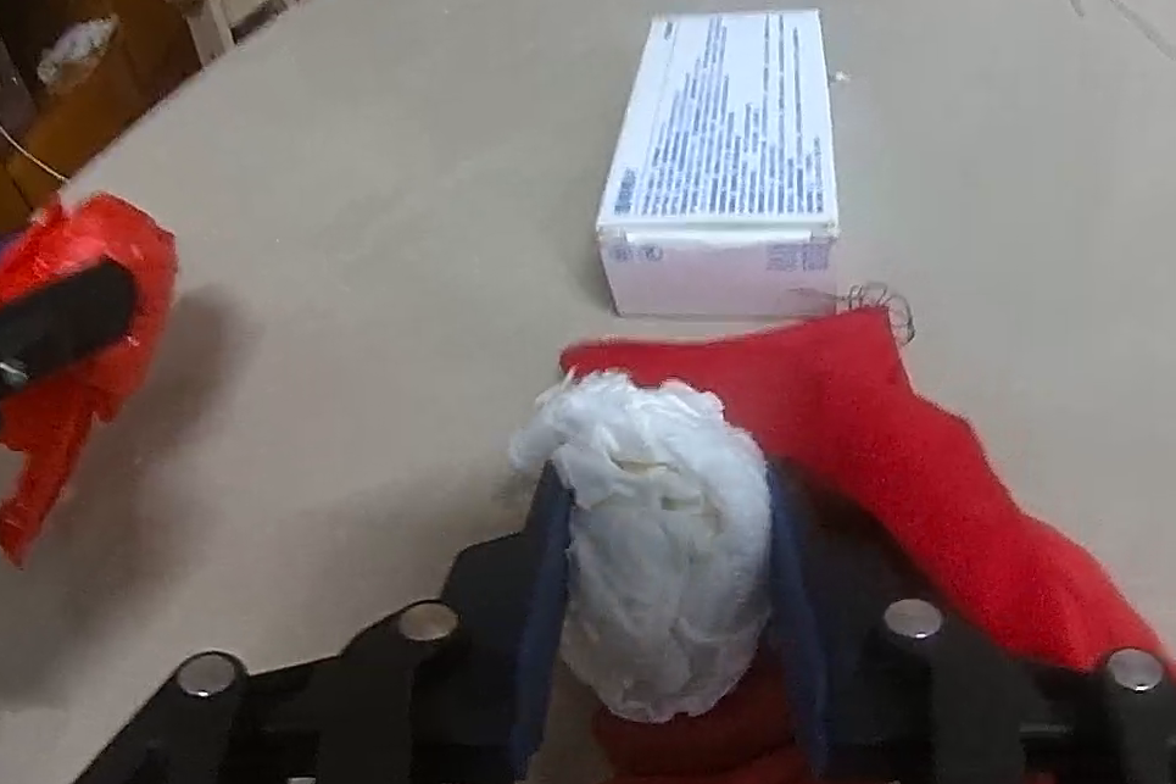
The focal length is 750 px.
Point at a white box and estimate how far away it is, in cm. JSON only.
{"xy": [729, 151], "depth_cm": 18.0}
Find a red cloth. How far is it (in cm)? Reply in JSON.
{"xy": [959, 505], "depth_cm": 10.8}
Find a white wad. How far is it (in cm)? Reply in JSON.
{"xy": [661, 555], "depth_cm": 10.3}
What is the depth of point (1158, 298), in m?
0.170
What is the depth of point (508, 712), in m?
0.066
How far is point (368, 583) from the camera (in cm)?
14.4
